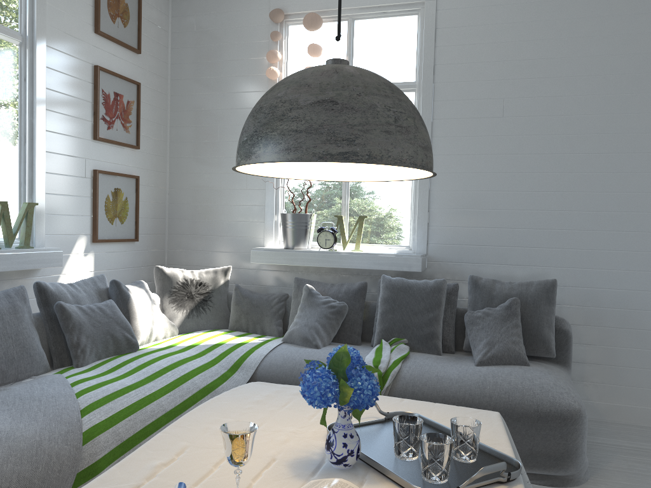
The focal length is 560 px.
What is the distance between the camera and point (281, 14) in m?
4.96

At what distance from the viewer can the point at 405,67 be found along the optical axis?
481 centimetres

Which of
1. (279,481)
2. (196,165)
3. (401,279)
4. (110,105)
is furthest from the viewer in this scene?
(196,165)

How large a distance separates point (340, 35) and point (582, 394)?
3820mm

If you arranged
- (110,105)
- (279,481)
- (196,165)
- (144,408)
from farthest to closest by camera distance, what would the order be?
(196,165), (110,105), (144,408), (279,481)

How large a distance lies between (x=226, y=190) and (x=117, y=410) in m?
2.84

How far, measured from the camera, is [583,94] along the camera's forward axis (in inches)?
171

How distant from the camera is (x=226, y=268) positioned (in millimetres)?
4881

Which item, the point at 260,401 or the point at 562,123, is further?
the point at 562,123

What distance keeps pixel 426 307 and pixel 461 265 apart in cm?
72

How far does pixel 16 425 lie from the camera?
2.43 metres

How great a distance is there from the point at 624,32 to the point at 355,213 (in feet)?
8.18

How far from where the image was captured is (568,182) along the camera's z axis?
440cm

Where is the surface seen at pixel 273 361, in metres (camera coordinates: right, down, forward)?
(-0.36, 0.73, 3.87)

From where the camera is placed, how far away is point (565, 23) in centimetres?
436

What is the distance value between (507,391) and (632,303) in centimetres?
162

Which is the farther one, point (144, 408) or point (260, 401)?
point (144, 408)

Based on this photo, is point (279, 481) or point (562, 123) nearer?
point (279, 481)

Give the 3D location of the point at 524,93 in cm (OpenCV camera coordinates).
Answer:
(158, -127, 446)

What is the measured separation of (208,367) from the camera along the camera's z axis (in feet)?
12.0

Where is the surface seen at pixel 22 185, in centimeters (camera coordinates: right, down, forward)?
(-209, -47, 388)

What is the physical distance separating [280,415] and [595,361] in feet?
10.5

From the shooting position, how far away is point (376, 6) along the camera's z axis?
4.81 metres
